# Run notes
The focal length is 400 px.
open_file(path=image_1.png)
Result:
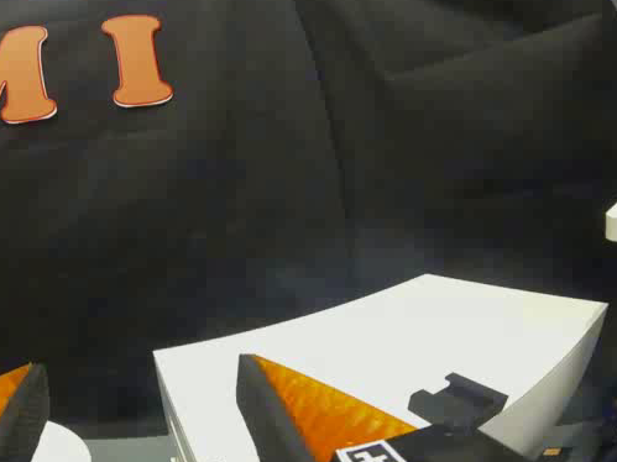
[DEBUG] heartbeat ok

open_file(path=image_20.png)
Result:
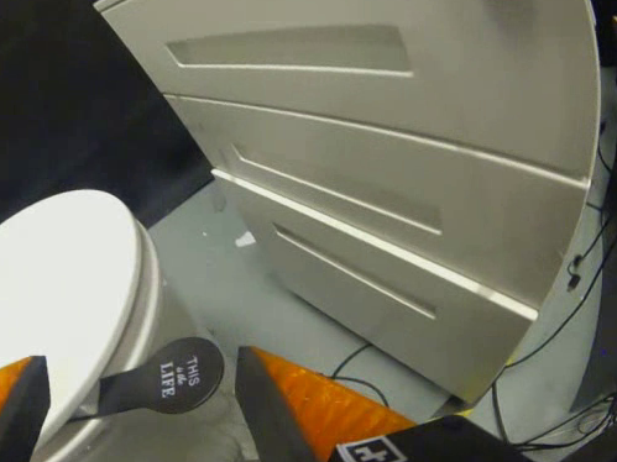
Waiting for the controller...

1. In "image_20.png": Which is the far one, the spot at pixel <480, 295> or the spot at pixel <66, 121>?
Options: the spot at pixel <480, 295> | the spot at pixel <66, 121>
the spot at pixel <66, 121>
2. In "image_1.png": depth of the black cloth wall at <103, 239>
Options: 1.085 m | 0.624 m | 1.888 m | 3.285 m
1.085 m
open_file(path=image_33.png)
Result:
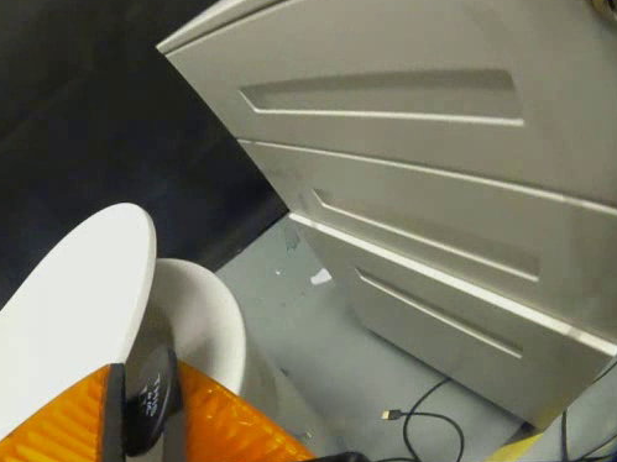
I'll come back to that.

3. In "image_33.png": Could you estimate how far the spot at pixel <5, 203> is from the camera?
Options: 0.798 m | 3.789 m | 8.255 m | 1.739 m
0.798 m
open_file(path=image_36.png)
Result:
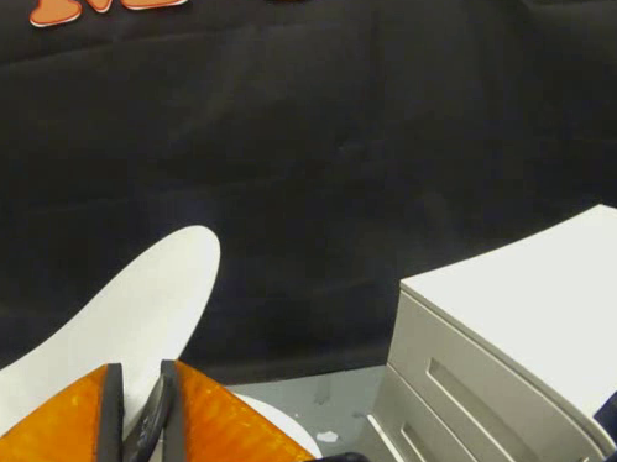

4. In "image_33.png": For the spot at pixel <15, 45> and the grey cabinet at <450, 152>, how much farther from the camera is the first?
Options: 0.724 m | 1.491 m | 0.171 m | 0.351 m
0.351 m
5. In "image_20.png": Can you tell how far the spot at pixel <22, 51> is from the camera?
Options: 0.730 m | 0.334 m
0.730 m
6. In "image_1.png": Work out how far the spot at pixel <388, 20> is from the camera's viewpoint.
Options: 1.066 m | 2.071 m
1.066 m
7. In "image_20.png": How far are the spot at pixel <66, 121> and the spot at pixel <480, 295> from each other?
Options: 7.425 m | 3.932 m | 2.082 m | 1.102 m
1.102 m
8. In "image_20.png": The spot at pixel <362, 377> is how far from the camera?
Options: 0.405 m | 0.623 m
0.623 m
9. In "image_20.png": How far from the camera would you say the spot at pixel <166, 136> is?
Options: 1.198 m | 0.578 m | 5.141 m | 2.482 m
1.198 m
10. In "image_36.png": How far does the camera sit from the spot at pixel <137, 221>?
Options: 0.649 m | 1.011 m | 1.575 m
1.011 m
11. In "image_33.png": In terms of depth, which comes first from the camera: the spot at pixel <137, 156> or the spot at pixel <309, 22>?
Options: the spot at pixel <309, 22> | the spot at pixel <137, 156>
the spot at pixel <309, 22>
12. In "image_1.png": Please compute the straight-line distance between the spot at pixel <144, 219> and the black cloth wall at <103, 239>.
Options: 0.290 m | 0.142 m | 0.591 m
0.142 m
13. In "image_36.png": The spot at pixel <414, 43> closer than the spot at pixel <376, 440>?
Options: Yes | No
No
